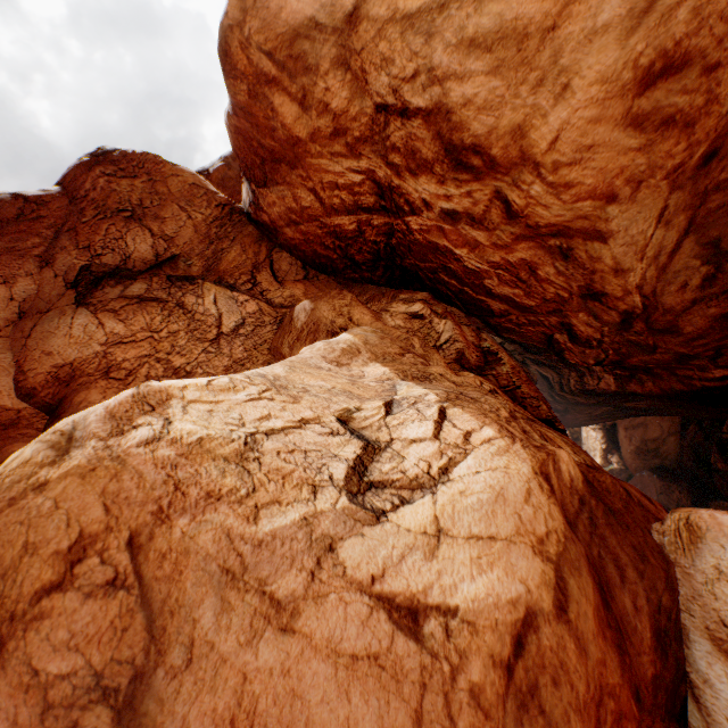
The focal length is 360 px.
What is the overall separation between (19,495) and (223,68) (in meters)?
13.5

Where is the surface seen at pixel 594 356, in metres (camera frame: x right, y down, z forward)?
(9.32, -0.30, 14.73)

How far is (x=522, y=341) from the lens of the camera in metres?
16.9

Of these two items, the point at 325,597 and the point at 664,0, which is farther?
the point at 664,0

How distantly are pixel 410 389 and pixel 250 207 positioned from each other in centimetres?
1533

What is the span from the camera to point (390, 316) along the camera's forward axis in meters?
15.2

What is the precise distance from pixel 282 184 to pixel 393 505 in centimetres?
1490

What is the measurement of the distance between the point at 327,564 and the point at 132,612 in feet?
7.27

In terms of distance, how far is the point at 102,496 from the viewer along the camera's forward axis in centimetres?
446

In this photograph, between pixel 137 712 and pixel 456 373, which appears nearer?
pixel 137 712

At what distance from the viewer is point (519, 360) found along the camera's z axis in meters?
18.4

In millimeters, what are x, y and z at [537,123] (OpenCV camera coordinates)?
(4542, -6300, 9531)

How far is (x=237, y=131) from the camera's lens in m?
14.6

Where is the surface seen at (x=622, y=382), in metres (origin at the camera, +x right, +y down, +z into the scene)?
(11.30, 0.82, 15.89)

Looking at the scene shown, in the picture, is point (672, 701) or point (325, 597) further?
point (672, 701)

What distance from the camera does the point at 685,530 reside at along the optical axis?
226 inches

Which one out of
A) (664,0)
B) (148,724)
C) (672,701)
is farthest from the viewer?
(664,0)

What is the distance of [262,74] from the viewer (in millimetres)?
11641

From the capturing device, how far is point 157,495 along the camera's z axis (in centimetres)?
471

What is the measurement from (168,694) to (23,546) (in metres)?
2.29

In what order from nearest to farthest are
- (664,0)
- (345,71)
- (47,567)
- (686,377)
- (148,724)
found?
(148,724) < (47,567) < (664,0) < (345,71) < (686,377)

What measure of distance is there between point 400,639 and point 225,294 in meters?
15.3

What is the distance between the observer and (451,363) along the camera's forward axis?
13875 mm
